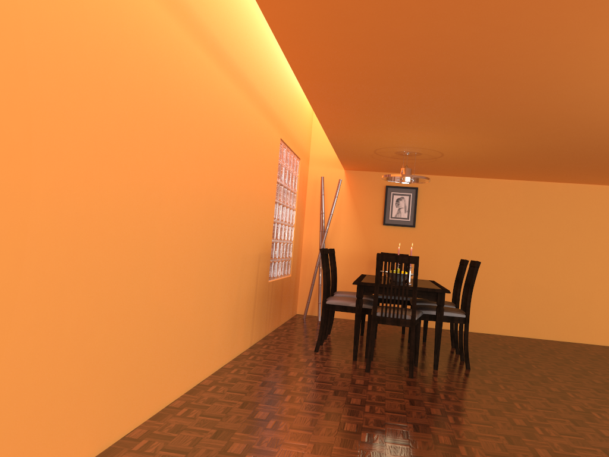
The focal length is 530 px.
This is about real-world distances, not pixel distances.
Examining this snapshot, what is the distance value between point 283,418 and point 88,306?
3.70 feet

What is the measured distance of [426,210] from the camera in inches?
235

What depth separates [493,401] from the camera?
3052mm

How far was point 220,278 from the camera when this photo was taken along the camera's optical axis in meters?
3.18

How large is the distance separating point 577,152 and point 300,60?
8.84 feet

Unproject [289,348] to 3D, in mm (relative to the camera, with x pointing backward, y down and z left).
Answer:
(-4117, 935, 114)

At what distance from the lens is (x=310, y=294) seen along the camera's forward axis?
5802mm

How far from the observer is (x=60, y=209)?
62.3 inches

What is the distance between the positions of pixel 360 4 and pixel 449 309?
2641mm

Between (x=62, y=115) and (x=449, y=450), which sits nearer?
(x=62, y=115)

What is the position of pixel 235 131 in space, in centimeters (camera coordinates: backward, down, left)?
(-325, -60, 43)

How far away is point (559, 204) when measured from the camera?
5.75m

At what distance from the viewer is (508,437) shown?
8.06ft

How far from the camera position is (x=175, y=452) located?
1986 mm

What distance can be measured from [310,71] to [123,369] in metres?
1.69

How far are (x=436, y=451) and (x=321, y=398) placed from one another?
30.6 inches

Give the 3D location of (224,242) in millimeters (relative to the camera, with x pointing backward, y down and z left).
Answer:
(-3204, 85, 486)

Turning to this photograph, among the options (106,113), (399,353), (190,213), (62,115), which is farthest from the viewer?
(399,353)

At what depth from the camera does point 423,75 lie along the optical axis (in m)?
2.66

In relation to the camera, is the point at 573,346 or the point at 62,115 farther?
the point at 573,346

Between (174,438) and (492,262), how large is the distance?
4.56m

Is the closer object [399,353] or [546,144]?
[546,144]

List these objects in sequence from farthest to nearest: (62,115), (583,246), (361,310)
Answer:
(583,246) → (361,310) → (62,115)
